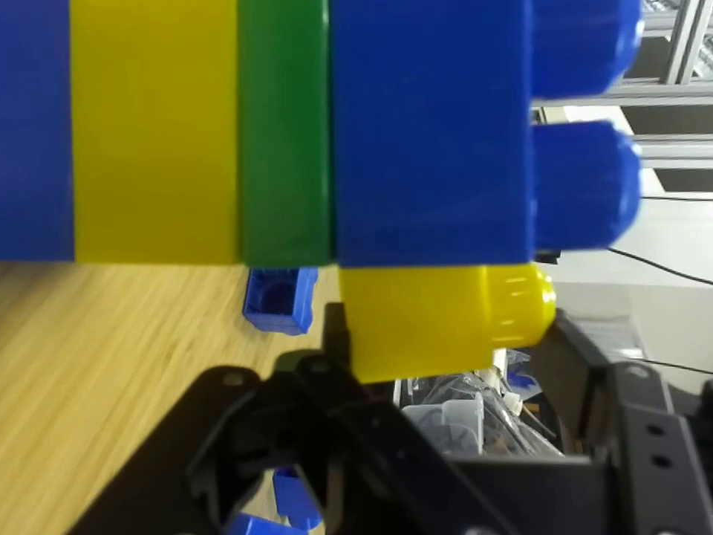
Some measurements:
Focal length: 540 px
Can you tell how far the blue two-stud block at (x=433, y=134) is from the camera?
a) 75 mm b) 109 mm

b) 109 mm

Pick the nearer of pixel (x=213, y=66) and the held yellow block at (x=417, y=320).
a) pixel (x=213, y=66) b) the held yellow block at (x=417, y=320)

a) pixel (x=213, y=66)

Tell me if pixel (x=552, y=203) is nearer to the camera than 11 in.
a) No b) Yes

b) Yes

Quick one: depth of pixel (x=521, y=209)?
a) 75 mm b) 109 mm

b) 109 mm

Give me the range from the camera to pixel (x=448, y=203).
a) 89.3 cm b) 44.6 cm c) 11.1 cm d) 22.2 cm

c) 11.1 cm

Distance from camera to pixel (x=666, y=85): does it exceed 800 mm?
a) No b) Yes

b) Yes

